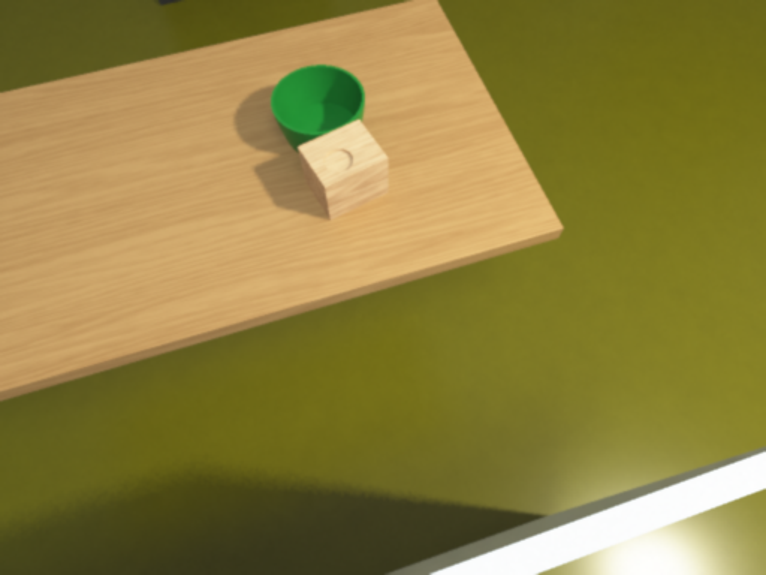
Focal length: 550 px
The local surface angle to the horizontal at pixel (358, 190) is 90 deg.
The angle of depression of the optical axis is 63 deg.
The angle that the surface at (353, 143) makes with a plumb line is 89 deg.
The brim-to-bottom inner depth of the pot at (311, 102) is 6.3 cm.
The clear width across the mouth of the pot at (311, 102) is 13.0 cm.
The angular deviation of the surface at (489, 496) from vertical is 90 deg.
